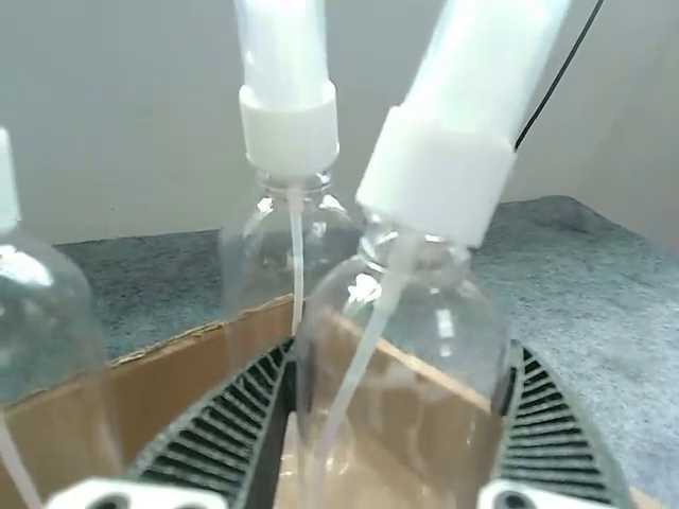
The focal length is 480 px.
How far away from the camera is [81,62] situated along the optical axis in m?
0.275

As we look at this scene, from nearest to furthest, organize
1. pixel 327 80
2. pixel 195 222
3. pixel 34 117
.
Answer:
pixel 327 80, pixel 34 117, pixel 195 222

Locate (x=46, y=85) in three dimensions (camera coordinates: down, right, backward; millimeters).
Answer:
(-97, -175, -274)

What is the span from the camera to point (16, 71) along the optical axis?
0.870 ft

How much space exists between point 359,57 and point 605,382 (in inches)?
10.00

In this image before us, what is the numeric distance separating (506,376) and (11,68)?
0.303 m

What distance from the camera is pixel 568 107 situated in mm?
425

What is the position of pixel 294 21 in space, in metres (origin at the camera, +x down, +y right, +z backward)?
(-0.047, -0.012, -0.096)

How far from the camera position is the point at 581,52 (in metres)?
0.404

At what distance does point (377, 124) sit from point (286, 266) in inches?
10.35

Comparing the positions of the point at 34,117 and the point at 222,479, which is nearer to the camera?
the point at 222,479

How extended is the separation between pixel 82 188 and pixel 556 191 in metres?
0.403

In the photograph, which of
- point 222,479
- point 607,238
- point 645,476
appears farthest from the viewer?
point 607,238

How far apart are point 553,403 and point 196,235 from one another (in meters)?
0.281

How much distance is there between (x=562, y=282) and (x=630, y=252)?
8.8 cm

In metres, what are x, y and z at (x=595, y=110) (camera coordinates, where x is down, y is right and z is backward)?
(-0.132, 0.222, -0.438)

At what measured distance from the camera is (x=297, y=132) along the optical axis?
0.108 meters

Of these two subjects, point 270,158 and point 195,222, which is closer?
point 270,158

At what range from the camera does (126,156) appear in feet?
1.006

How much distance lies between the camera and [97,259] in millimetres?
290

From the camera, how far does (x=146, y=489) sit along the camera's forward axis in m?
0.072

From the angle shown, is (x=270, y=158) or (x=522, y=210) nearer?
(x=270, y=158)

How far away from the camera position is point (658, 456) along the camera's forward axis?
0.589 feet
